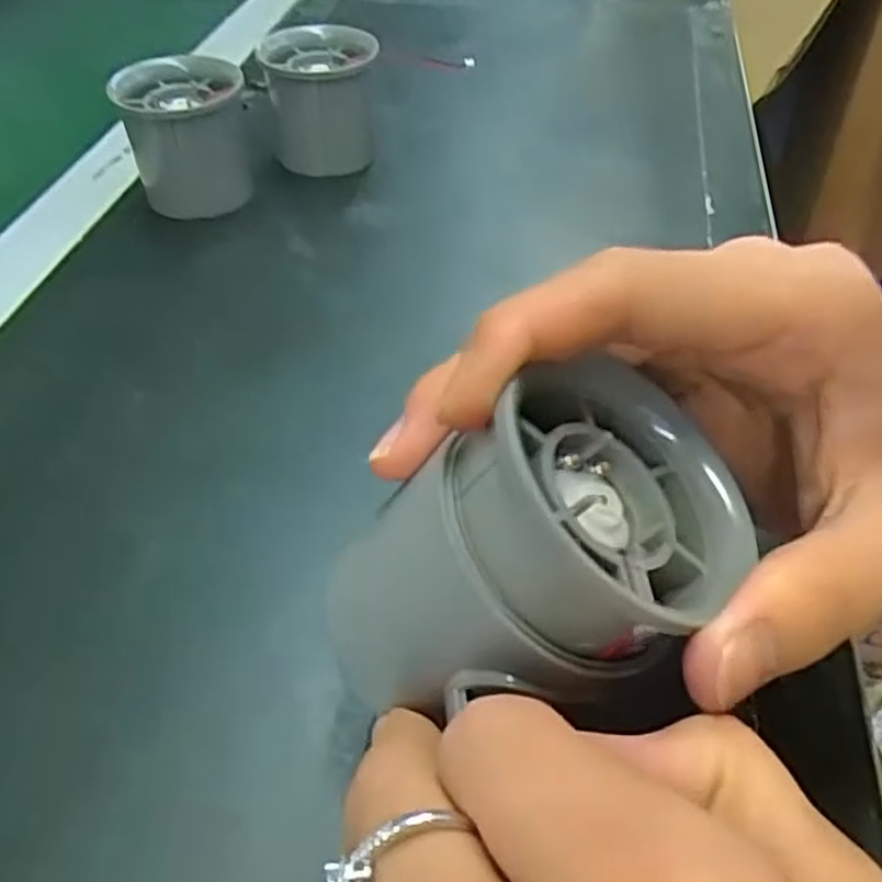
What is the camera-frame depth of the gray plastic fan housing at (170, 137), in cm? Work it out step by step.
Edges: (179, 54), (179, 219)
Actual size across the line of sight ≈ 7.3 cm
Apparent size = 219 − 54 = 165 px
Focal length ≈ 800 px
Depth = focal length × actual size / apparent size = 800 × 7.3 / 165 = 35.4 cm
